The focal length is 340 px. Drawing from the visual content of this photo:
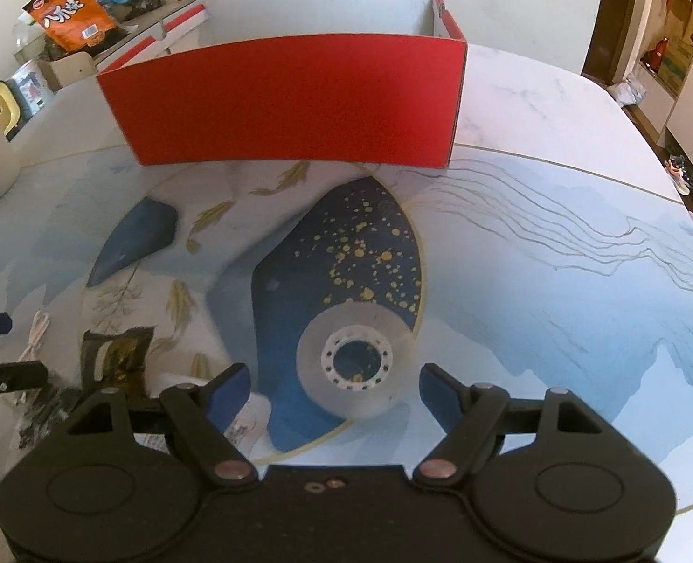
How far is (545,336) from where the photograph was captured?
0.591ft

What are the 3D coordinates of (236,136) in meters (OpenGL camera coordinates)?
(-0.086, 0.115, -0.248)

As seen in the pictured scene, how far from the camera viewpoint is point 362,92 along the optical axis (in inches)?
7.99

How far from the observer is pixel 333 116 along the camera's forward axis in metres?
0.223

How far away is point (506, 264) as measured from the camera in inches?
8.15

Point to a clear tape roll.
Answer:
(355,361)

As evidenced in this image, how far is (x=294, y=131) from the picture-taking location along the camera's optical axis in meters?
0.240

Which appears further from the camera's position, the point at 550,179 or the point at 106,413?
the point at 550,179

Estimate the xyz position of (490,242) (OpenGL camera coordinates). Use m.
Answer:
(0.096, 0.026, -0.217)

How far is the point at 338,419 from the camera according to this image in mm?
164

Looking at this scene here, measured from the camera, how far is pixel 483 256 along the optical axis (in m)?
0.211

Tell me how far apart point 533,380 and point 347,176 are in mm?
189

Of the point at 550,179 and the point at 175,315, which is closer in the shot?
the point at 175,315

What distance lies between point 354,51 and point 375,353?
0.579ft

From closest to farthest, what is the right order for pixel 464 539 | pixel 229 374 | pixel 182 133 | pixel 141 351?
pixel 464 539 < pixel 229 374 < pixel 141 351 < pixel 182 133

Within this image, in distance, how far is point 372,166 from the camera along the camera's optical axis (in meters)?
0.258

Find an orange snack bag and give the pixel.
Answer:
(71, 17)

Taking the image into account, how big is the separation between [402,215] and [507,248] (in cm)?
7.5

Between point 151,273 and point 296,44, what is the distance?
0.590ft
